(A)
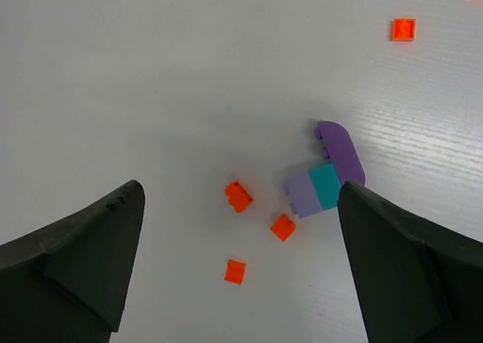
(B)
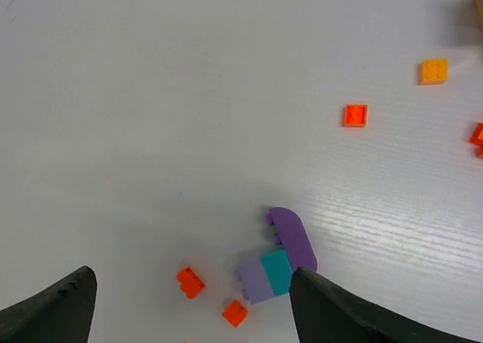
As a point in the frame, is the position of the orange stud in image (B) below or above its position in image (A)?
Below
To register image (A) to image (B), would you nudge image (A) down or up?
Down
